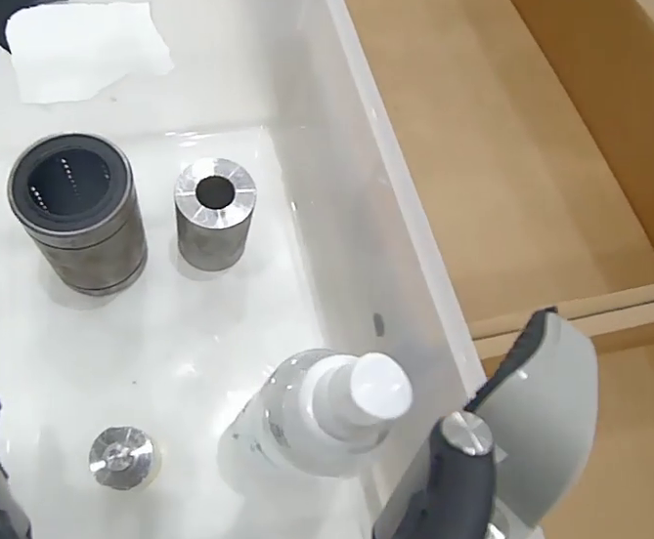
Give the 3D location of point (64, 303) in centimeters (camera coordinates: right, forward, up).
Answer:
(-13.8, 22.3, -1.7)

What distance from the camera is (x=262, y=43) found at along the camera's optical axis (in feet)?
0.798

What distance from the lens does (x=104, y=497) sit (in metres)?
0.194

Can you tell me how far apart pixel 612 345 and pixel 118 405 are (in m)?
0.247

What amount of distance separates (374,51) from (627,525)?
318 mm

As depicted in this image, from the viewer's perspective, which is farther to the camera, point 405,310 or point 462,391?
point 405,310

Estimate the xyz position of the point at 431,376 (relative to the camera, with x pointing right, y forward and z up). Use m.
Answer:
(0.036, 0.172, -0.038)

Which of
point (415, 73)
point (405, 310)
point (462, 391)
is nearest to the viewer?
point (462, 391)

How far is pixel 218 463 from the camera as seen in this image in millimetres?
213

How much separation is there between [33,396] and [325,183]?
17.9 cm

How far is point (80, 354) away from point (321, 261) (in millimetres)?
135

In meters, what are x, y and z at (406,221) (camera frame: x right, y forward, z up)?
(0.027, 0.175, 0.017)

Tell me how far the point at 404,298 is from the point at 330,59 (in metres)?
0.113

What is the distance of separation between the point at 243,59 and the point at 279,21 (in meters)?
0.027

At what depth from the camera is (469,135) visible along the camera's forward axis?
328 mm

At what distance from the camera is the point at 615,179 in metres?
0.339

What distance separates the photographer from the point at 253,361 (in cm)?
23.7

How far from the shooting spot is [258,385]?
0.765 ft

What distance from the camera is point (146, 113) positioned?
258 mm

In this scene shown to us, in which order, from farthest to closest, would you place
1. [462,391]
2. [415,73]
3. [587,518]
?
1. [415,73]
2. [587,518]
3. [462,391]

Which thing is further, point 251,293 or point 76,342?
point 251,293

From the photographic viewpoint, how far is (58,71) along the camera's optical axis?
214mm
